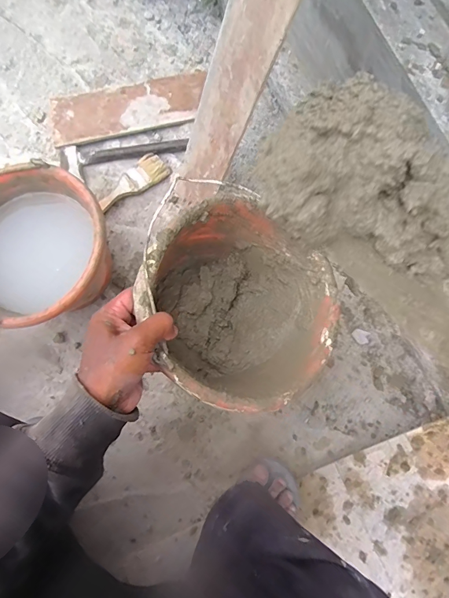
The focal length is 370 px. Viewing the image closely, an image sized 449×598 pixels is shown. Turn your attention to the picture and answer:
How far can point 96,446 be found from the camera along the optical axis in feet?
1.046

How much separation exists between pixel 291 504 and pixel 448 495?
0.768ft

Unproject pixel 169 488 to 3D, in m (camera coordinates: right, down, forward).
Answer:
(-0.092, 0.316, 0.619)

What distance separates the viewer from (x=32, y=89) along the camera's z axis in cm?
78.0

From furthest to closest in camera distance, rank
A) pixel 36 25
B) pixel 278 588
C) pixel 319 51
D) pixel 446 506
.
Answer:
pixel 36 25, pixel 319 51, pixel 446 506, pixel 278 588

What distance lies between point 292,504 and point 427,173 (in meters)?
0.565

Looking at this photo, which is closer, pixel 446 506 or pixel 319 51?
pixel 446 506

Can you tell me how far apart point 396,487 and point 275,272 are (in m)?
0.388

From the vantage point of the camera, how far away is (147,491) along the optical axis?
0.620 metres

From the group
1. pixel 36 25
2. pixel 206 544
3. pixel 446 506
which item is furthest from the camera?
pixel 36 25

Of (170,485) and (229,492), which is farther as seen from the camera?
(170,485)

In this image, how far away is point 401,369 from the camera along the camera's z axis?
2.083 feet

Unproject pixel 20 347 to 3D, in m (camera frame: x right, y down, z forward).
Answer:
(-0.372, 0.088, 0.679)

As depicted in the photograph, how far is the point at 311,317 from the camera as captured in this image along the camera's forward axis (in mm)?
480

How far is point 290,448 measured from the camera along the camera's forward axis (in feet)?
2.043

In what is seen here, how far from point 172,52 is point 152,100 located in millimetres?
142

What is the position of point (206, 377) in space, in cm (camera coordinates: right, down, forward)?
(-2.4, 10.5, 49.8)

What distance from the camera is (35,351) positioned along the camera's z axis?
668 millimetres

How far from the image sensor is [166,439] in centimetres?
63.6

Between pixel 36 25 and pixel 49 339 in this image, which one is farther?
pixel 36 25

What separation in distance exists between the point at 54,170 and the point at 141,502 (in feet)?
1.779

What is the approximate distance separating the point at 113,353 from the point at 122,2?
2.927 ft

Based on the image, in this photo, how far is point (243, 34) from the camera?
18.30 inches
